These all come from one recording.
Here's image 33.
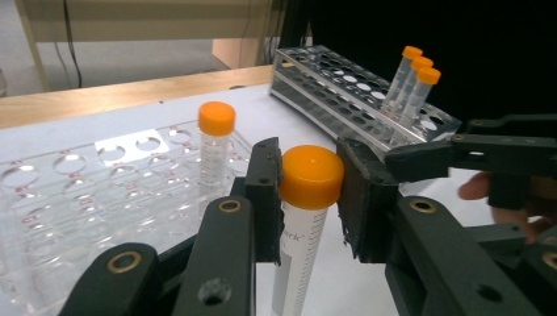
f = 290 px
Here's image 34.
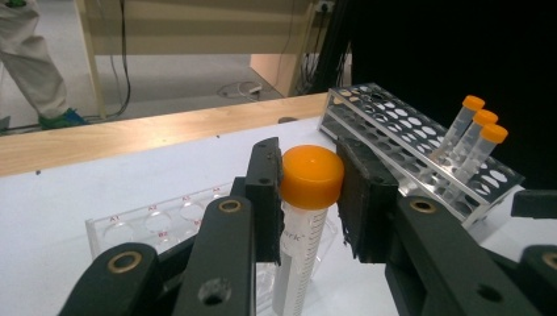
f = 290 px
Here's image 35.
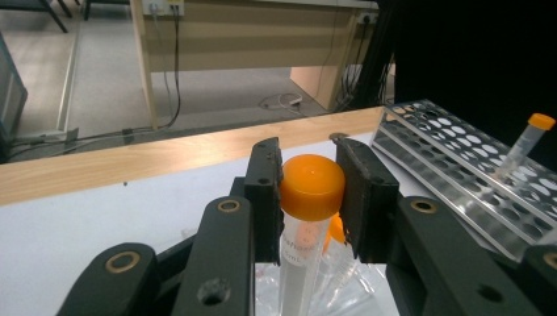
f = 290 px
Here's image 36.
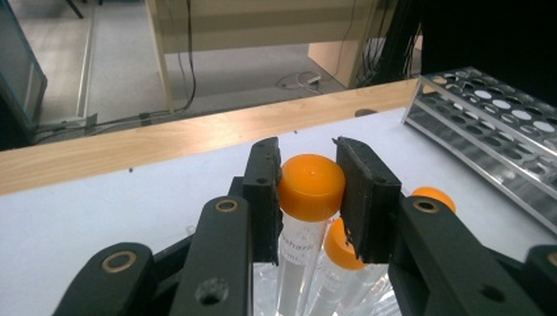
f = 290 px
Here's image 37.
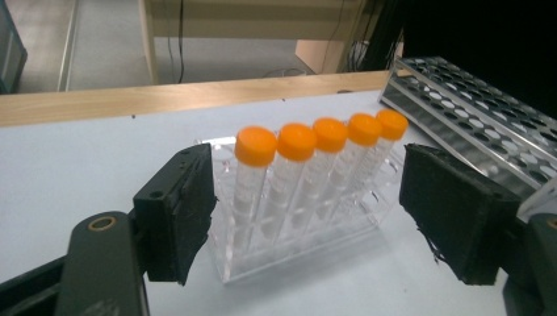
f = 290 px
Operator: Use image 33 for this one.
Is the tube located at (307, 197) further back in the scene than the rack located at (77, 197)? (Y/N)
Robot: N
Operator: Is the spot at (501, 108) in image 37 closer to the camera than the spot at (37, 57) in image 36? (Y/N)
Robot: Y
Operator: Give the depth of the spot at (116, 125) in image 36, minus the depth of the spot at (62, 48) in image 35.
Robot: -85.0 cm
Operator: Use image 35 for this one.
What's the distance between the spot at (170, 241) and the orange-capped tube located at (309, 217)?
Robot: 23.1 cm
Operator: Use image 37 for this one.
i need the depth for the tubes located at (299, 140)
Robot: 14.8 cm
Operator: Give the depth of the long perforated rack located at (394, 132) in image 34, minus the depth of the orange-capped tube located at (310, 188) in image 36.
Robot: 26.1 cm
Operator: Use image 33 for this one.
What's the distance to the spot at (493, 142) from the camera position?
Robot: 15.9 cm
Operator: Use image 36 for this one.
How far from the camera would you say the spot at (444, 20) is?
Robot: 118.6 cm
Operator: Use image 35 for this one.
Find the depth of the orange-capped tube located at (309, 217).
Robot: 9.3 cm
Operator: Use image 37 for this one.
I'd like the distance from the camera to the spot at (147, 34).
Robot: 135.8 cm
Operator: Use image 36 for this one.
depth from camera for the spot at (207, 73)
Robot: 197.6 cm
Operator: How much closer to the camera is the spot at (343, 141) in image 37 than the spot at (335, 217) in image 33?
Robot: 12.4 cm
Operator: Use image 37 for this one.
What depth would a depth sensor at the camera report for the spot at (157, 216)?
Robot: 6.6 cm
